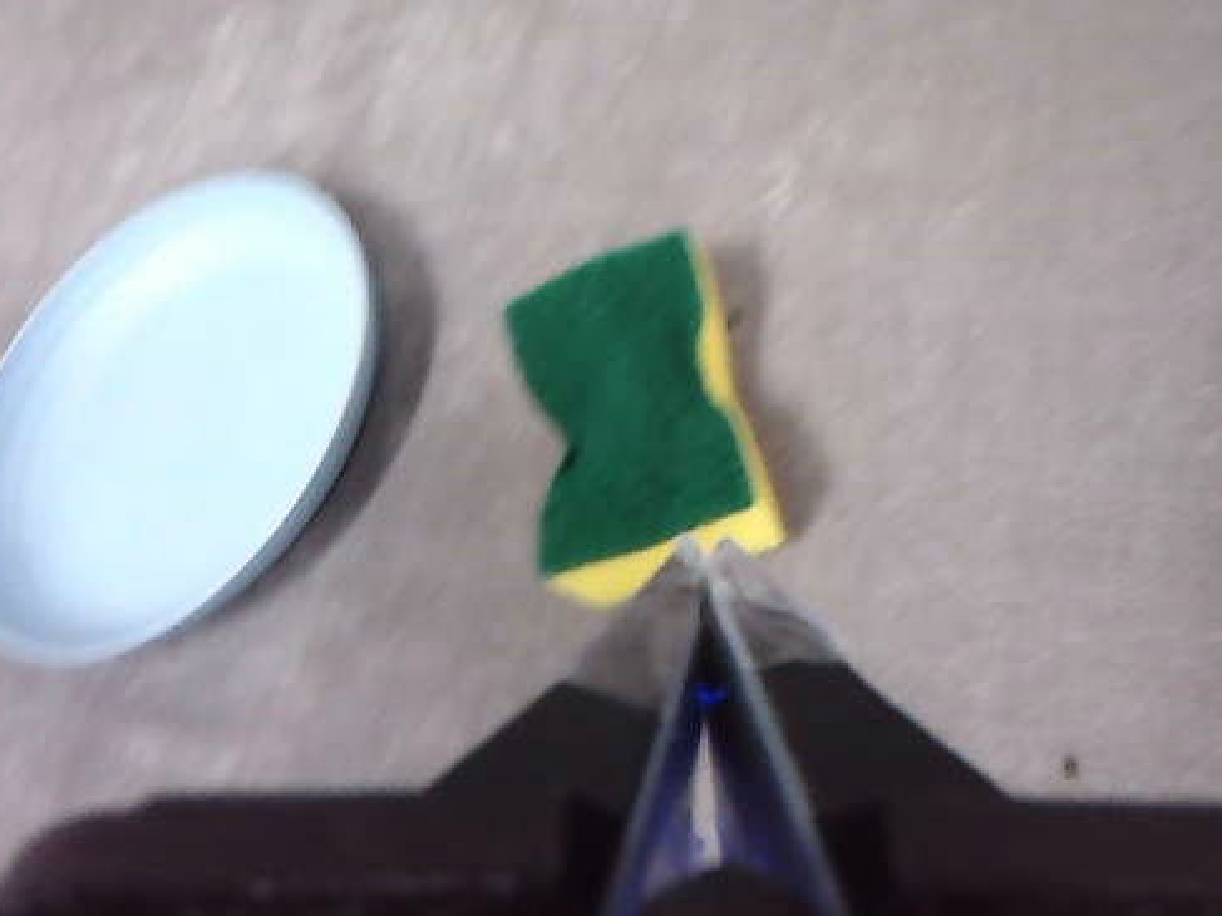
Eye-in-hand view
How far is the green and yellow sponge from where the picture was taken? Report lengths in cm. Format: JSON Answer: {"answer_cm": 33.7}
